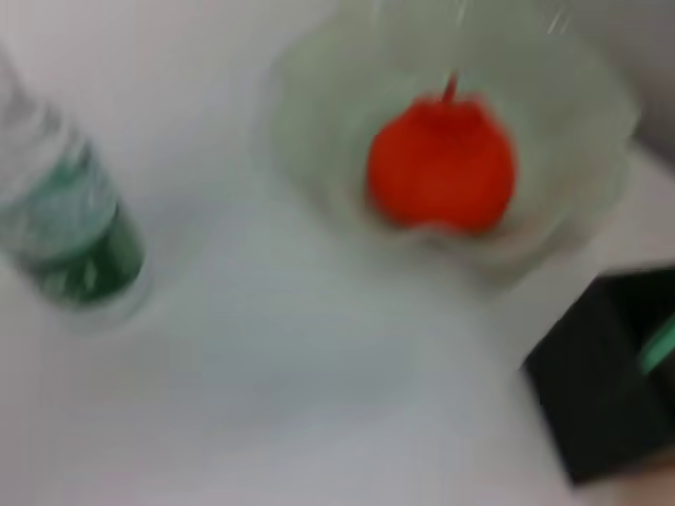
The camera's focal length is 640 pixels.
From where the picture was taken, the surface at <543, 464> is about 33 centimetres away.
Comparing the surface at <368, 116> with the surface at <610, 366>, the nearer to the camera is the surface at <610, 366>.
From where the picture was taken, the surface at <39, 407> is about 33 centimetres away.
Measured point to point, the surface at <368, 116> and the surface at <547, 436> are 23 centimetres apart.
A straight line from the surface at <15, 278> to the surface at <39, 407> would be 8 centimetres long.
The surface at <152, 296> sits 37 centimetres from the camera.
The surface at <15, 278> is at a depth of 37 centimetres.
